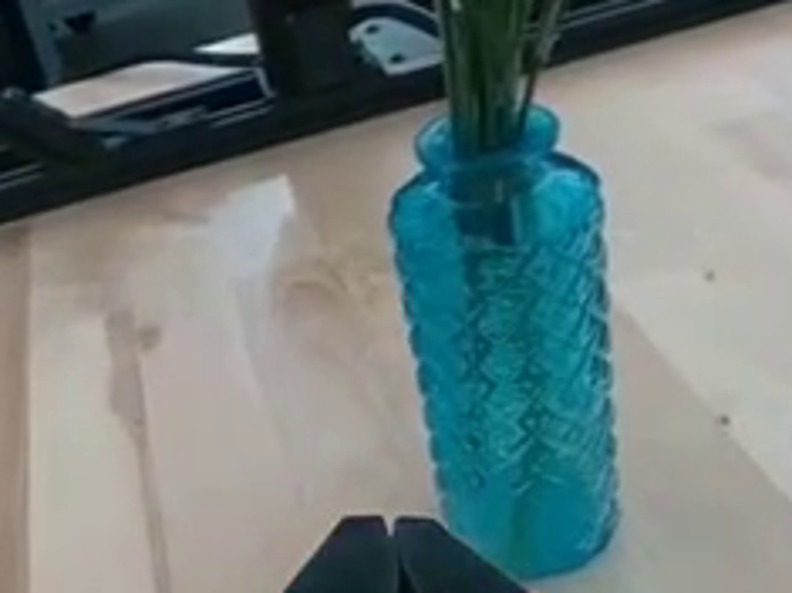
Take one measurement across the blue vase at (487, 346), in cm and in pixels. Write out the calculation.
Physical size ≈ 4.8 cm
Endpoints: (413, 351), (608, 339)
Size in the image = √((608 − 413)² + (351 − 339)²) = 195 px
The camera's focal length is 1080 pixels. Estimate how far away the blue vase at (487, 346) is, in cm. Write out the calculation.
Distance from the camera = focal length × physical size / size in the image = 1080 × 4.8 / 195 = 26.6 cm
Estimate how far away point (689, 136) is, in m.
0.51
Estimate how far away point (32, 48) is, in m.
2.73
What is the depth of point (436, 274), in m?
0.26
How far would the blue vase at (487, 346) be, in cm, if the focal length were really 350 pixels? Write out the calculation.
Distance from the camera = focal length × physical size / size in the image = 350 × 4.8 / 195 = 8.6 cm
